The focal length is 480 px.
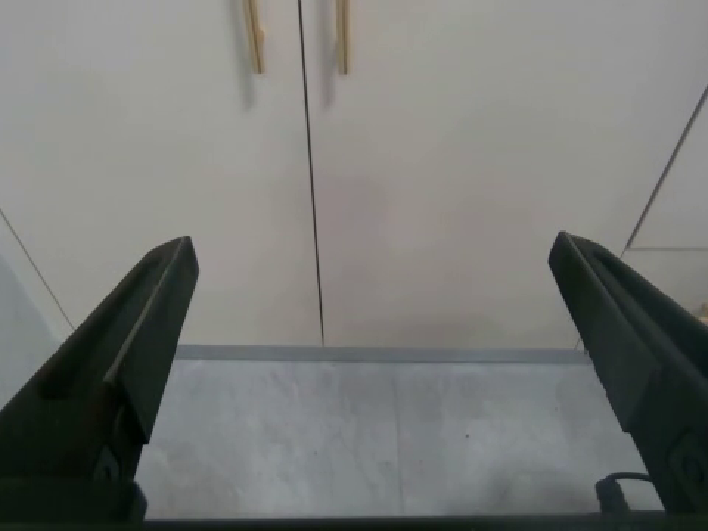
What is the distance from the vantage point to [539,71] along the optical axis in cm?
47.1

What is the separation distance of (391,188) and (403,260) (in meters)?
0.116

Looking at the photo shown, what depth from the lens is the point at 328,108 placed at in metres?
0.496

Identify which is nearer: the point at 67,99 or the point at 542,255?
the point at 67,99

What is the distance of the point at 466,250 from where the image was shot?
0.628 metres

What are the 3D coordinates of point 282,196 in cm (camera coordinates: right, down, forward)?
(-8.5, -8.1, 57.3)

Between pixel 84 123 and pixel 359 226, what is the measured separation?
1.072 feet

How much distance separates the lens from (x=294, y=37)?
17.65 inches

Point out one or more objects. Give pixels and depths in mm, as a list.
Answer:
- cabinet doors [462, 176]: 552 mm

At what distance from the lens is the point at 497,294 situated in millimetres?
685

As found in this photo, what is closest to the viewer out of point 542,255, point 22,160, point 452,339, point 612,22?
point 612,22

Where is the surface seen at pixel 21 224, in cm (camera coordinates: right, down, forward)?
(-42.9, -5.2, 60.8)

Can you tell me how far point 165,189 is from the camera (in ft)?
1.868

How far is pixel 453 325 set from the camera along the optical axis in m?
0.734

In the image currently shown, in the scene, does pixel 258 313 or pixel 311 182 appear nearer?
pixel 311 182

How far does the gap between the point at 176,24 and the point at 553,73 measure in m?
0.360

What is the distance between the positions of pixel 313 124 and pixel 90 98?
232 mm

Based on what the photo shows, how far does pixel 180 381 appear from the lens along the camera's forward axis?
2.764 feet
